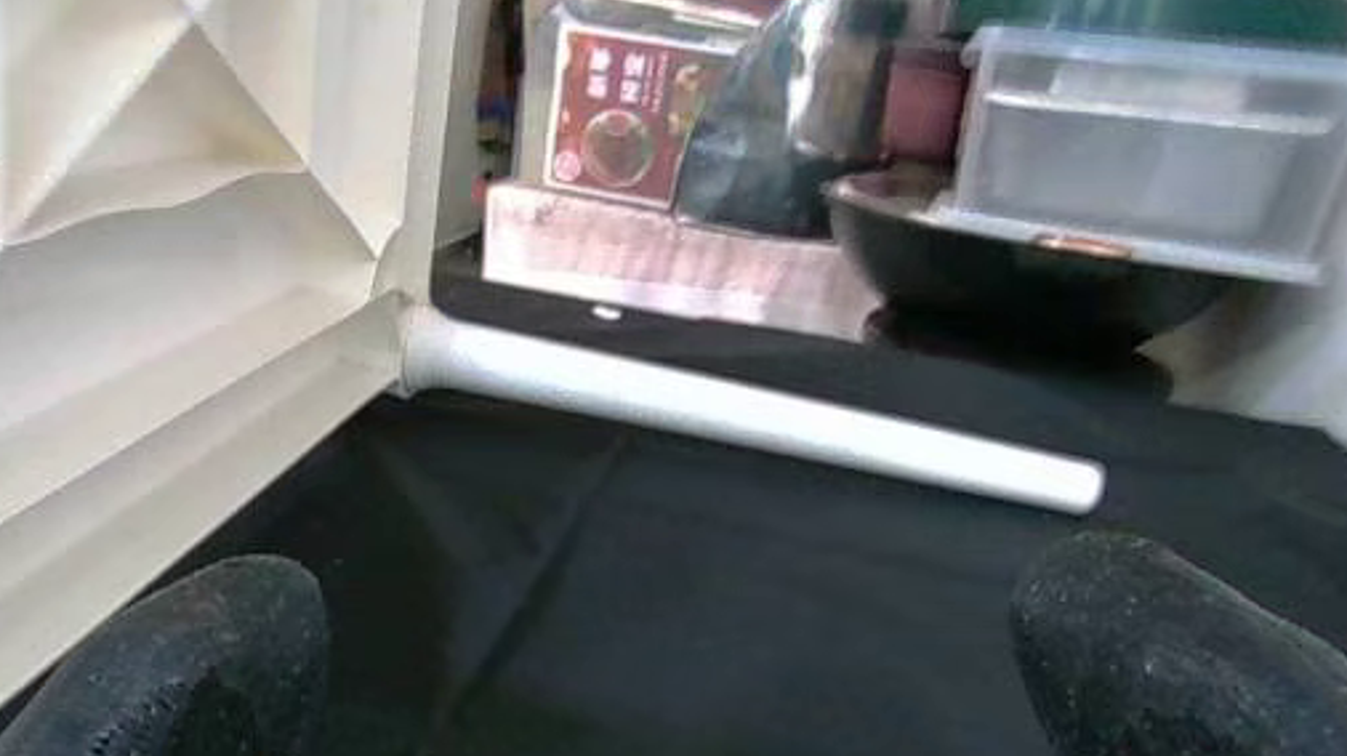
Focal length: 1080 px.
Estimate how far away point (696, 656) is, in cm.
38.3
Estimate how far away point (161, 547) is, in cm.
39.5
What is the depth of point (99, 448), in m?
0.342
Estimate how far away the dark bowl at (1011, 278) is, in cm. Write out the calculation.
Physical size ~ 27.0 cm
Opposite edges: (831, 212), (1158, 332)
Size in the image = sqrt((1158 - 831)**2 + (332 - 212)**2) = 348 px
Distance = focal length * physical size / size in the image = 1080 * 27.0 / 348 = 83.8 cm
